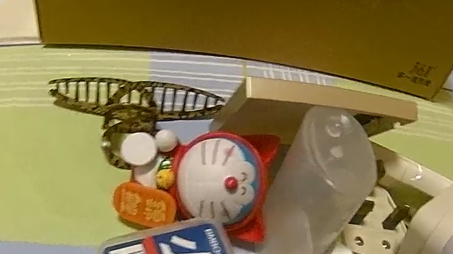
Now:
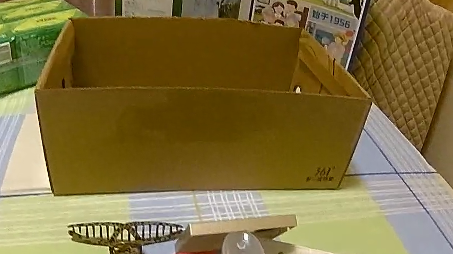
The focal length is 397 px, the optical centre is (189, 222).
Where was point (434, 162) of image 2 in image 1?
out of view
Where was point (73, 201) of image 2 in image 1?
[68, 54]
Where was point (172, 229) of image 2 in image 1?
[208, 101]
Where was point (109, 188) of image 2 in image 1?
[122, 39]
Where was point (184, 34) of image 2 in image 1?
out of view
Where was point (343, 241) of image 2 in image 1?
[441, 167]
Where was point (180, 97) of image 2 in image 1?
out of view
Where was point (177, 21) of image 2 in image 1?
out of view
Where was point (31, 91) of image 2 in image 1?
out of view
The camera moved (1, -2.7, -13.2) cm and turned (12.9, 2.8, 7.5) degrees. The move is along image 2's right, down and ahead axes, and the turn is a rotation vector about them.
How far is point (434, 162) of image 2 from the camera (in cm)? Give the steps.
Same point in image 1: out of view, so can't triangulate
Depth ≈ 102.3 cm
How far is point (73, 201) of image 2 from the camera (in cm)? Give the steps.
Same point in image 1: (68, 54)
Lens distortion: too large to triangulate
Depth ≈ 40.8 cm
